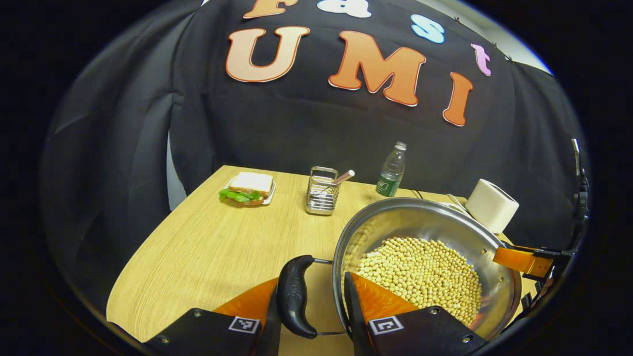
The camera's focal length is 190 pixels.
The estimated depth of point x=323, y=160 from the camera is 636 mm.
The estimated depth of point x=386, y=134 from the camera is 585 mm.
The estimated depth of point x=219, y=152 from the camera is 604 mm.
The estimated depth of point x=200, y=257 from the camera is 211 mm.
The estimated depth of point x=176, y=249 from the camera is 207 mm.
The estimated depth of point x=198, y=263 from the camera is 201 mm.
